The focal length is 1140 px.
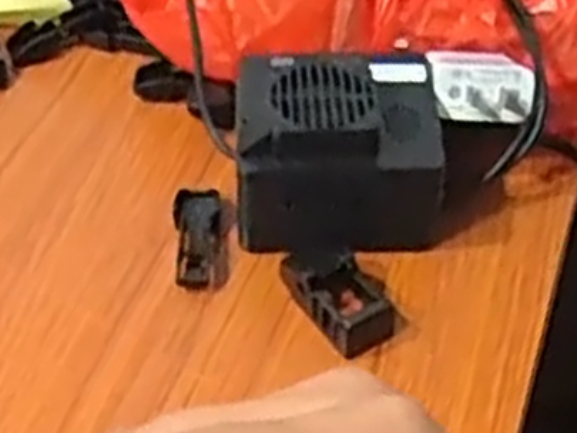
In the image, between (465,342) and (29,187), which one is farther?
(29,187)

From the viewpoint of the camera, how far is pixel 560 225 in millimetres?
470

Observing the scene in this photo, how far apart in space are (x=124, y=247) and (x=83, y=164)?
5.7 cm

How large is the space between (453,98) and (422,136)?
0.104ft

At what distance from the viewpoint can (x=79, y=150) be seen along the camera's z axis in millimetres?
494

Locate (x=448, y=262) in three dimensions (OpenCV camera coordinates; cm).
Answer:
(6.1, 1.8, 44.4)

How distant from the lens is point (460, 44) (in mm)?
493

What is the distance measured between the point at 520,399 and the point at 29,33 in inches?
11.37

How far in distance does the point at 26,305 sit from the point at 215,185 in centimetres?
9.2

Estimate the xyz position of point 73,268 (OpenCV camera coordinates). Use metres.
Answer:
(-0.084, 0.020, 0.440)

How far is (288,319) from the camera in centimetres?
43.1

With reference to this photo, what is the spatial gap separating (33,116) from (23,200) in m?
0.055

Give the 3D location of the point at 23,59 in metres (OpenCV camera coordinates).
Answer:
(-0.127, -0.075, 0.540)

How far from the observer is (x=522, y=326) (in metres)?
0.425

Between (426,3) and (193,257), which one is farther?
(426,3)

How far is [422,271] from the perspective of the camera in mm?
441

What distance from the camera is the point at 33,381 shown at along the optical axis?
404 mm

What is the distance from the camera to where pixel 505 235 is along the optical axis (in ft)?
1.501

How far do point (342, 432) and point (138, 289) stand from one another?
0.270m

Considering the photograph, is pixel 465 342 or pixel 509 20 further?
pixel 509 20

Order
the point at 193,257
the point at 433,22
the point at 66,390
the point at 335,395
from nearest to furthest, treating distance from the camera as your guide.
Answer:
the point at 335,395 < the point at 66,390 < the point at 193,257 < the point at 433,22

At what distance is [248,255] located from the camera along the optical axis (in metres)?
0.448

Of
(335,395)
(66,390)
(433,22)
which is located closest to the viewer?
(335,395)
